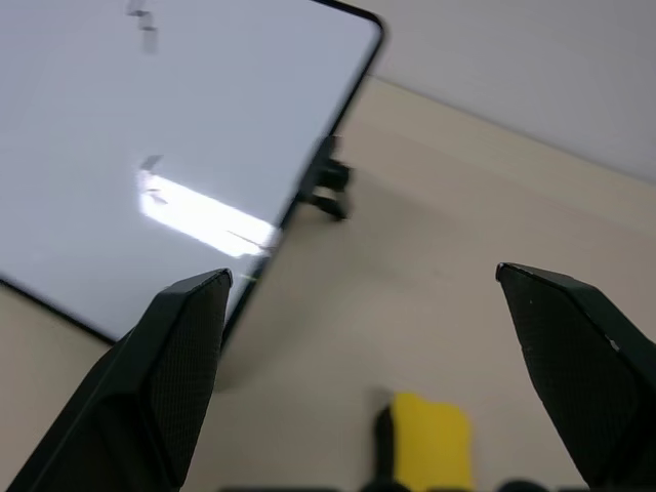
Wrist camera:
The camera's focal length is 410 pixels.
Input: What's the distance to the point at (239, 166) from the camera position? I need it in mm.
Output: 188 mm.
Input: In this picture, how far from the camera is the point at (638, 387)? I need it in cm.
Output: 6.1 cm.
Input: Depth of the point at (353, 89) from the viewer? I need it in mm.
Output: 195 mm.
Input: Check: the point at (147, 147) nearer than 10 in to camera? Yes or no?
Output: Yes.
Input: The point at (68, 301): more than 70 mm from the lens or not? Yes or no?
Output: Yes.
